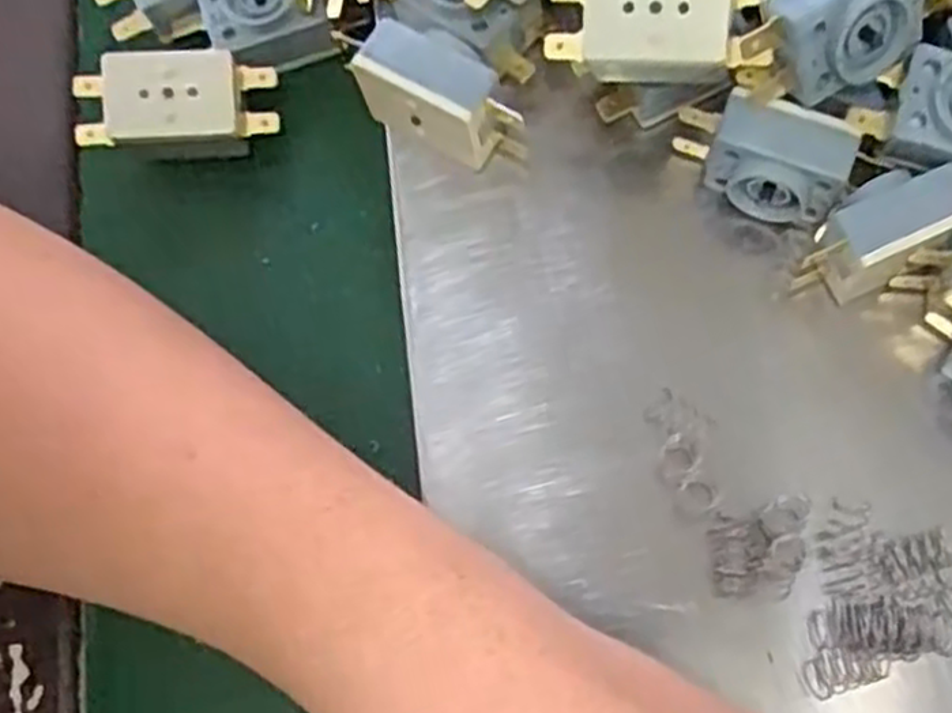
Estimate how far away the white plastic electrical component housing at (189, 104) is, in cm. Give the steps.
Opposite edges: (72, 90), (277, 85)
Physical span ~ 6.1 cm
Apparent span = sqrt((277 - 72)**2 + (90 - 85)**2) = 205 px
Focal length ~ 940 px
Distance = focal length * physical span / apparent span = 940 * 6.1 / 205 = 28.0 cm
